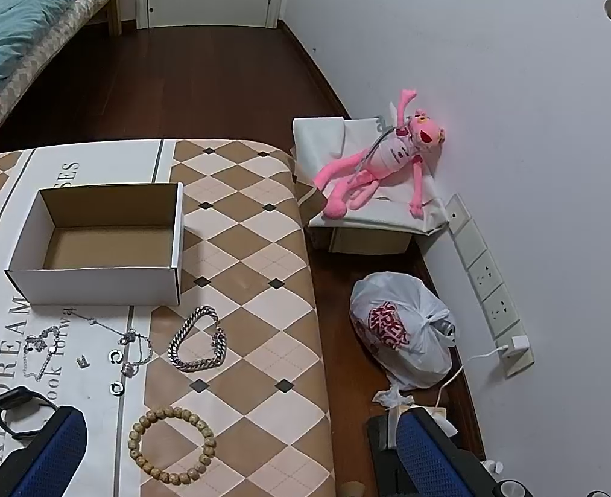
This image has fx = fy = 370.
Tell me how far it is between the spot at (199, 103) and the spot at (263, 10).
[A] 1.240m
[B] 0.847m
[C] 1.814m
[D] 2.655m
A
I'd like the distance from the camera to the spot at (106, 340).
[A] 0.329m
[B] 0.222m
A
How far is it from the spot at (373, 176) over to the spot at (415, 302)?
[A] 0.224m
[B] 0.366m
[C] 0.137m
B
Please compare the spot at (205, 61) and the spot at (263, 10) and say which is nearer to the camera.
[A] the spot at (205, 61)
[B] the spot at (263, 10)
A
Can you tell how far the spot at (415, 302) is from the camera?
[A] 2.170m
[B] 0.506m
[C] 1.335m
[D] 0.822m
D
